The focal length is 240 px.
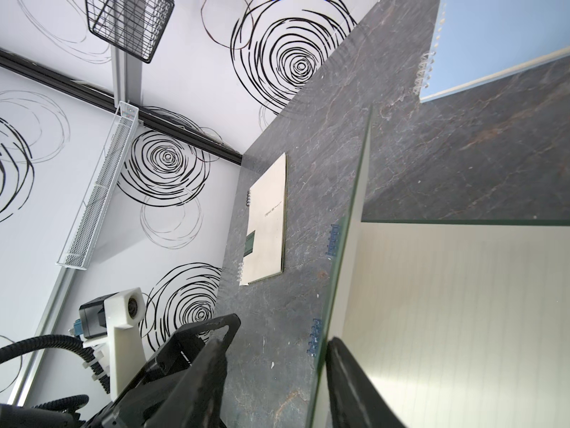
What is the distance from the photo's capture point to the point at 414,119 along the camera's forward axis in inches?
11.50

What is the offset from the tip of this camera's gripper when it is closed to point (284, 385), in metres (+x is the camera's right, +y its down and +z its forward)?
(0.002, 0.191, 0.267)

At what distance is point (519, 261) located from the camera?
180 millimetres

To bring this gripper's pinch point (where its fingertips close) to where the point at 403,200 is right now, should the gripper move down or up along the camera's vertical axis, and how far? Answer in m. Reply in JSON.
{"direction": "up", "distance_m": 0.065}

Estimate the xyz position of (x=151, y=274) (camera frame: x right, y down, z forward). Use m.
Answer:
(-0.407, 0.172, 0.709)

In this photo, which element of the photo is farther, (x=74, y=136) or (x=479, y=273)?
(x=74, y=136)

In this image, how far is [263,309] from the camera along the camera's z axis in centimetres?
47.3

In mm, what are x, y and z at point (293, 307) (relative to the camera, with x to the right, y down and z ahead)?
(12, 143, 393)

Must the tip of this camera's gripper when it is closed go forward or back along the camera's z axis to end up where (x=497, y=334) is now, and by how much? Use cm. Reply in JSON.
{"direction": "forward", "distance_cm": 8.0}

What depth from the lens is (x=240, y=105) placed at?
2.410 ft

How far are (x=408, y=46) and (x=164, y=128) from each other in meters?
0.756

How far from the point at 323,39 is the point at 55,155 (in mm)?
765

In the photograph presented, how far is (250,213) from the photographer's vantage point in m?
0.653

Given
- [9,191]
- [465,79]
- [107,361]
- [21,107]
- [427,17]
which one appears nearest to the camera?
[107,361]

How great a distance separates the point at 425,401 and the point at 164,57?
2.651 feet

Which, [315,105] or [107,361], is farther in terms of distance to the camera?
[315,105]

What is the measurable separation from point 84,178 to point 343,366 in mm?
851

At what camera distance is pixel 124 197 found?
714mm

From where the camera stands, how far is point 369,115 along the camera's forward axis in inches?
14.06

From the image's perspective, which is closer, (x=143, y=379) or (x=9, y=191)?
(x=143, y=379)

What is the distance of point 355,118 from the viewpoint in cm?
38.8

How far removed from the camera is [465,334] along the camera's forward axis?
7.48 inches

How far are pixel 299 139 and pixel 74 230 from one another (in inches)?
22.79

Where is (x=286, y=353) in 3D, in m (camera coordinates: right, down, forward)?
(0.001, 0.205, 0.378)

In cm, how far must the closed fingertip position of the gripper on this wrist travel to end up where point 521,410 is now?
17.2

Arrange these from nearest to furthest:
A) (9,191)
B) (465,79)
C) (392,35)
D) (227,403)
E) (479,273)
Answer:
(479,273)
(465,79)
(392,35)
(227,403)
(9,191)

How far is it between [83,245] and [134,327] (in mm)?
491
